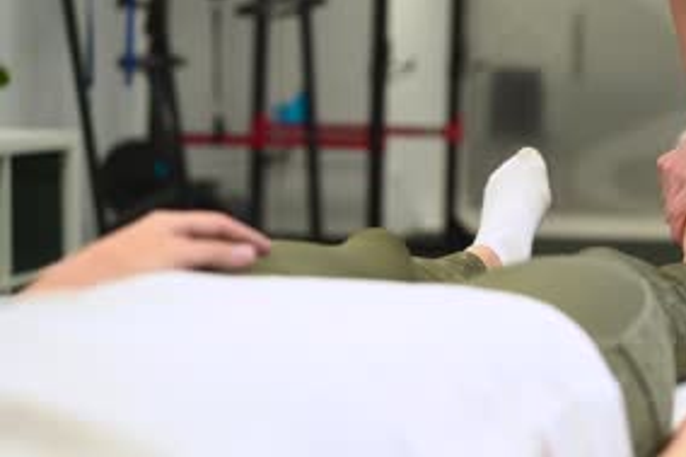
- the white ankle sock seen at [515, 206] depth from viewpoint: 11.7 ft
